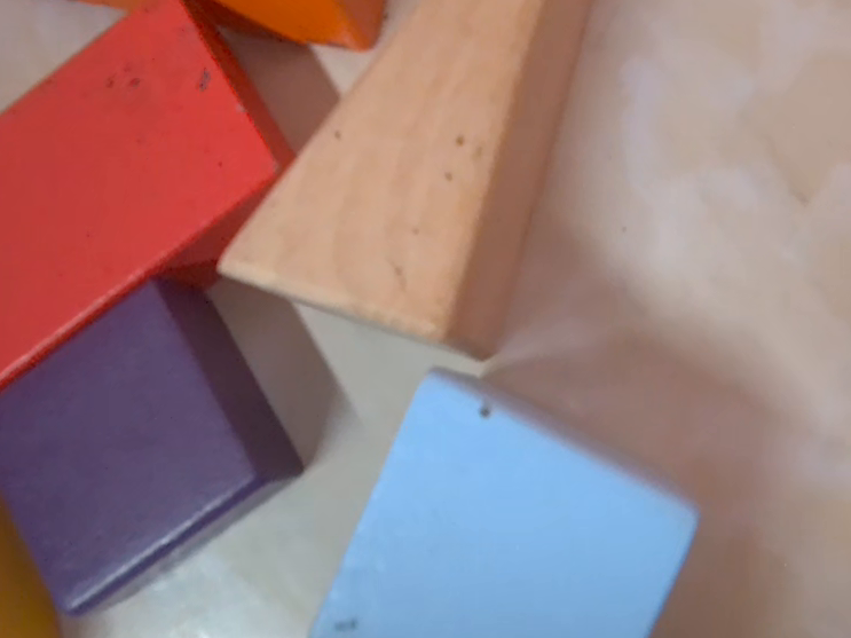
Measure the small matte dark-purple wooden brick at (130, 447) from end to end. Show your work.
Actual span ≈ 3.0 cm
Edges: (64, 342), (193, 547)
Span in pixels = √((193 − 64)² + (547 − 342)²) = 242 px
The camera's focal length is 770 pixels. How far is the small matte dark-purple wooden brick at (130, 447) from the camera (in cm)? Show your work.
Depth = focal length × actual span / span in pixels = 770 × 3.0 / 242 = 9.5 cm
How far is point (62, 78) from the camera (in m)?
0.101
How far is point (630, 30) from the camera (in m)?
0.108
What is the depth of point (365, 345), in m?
0.109
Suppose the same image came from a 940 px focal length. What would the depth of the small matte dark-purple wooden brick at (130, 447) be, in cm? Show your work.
Depth = focal length × actual span / span in pixels = 940 × 3.0 / 242 = 11.7 cm
